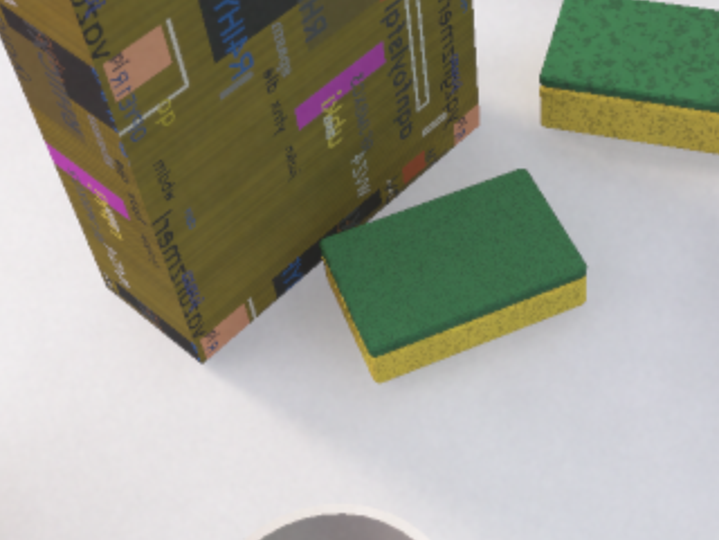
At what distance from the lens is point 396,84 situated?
0.517 m

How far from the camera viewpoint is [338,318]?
1.731 ft

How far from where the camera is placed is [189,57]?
0.424 m

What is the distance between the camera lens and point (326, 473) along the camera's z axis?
1.597ft

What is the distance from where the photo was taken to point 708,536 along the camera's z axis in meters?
0.454

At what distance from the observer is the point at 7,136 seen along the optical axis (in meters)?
0.609

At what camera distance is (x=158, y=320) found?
525 mm

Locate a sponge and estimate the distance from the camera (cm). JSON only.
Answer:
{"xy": [452, 273], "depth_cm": 50.4}

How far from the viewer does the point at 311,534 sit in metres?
0.388
